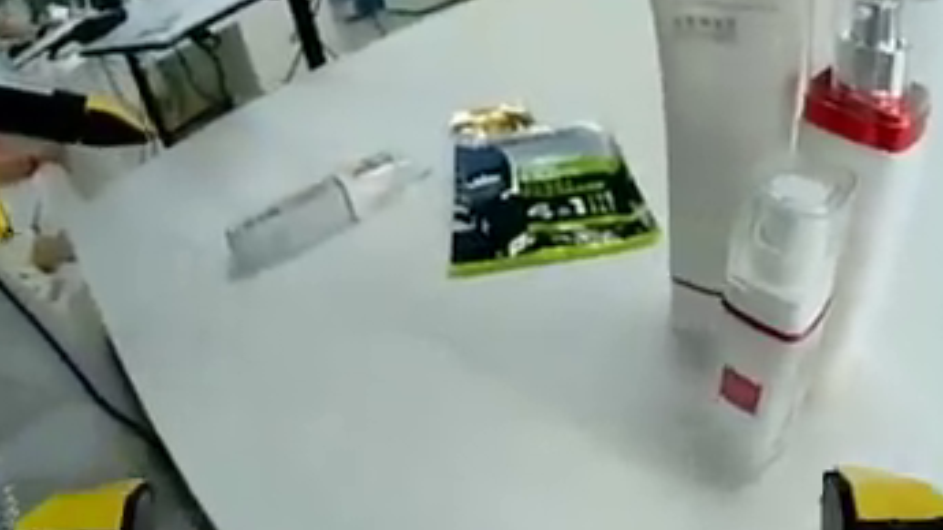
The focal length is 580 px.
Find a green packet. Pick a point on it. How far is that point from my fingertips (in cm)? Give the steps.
Where the fingertips would meet: at (534, 471), depth: about 12.8 cm
Green packet: at (539, 192), depth: about 36.8 cm
Ahead = object depth - fingertip depth = 36.8 - 12.8 = 24.0 cm
Right of the fingertips: about 2.3 cm
Down from the fingertips: about -8.2 cm
Straight-line distance = sqrt(ahead^2 + right^2 + down^2) = sqrt(24.0^2 + 2.3^2 + (-8.2)^2) = 25.5 cm
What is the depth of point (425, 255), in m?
0.342
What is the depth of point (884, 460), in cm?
17.7
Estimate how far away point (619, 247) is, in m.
0.314
